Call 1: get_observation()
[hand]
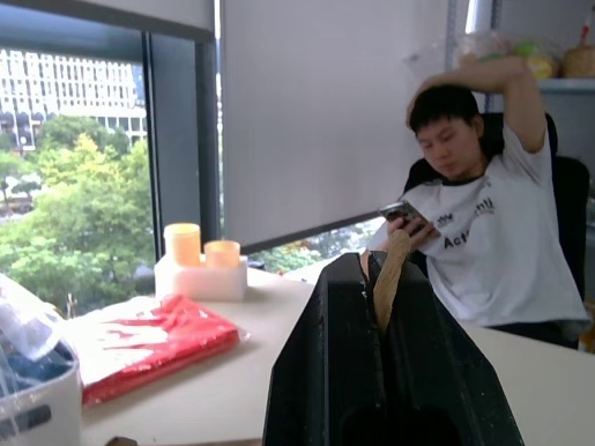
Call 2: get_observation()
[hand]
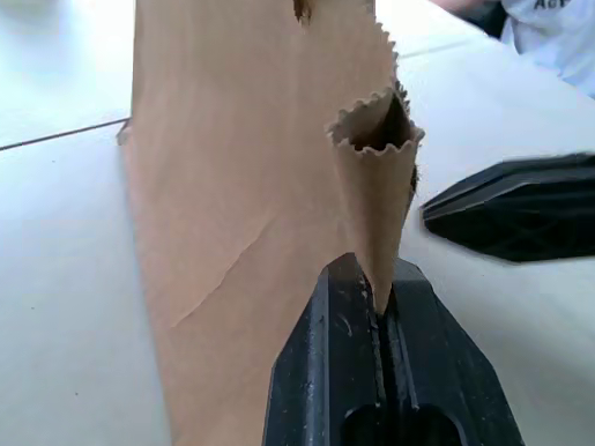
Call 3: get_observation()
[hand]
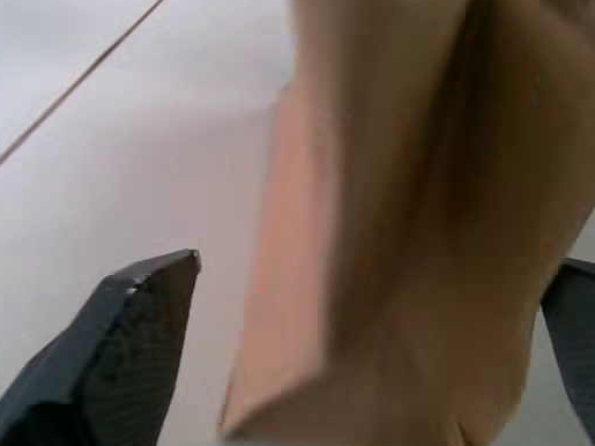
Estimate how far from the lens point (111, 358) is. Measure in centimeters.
Roughly 6.2 cm.
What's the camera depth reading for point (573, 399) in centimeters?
Maybe 8.0 cm.
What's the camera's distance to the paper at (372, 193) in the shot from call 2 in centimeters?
Approximately 6.2 cm.
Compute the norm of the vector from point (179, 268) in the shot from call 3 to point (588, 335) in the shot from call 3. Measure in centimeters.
My estimate is 7.5 cm.
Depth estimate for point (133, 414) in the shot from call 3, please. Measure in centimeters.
Depth: 6.7 cm.
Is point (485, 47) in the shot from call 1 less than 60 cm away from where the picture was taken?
no
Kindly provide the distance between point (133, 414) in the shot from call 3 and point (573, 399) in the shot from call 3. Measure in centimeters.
Somewhere around 7.7 cm.
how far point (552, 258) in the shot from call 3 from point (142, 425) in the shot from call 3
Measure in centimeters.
Somewhere around 7.6 cm.
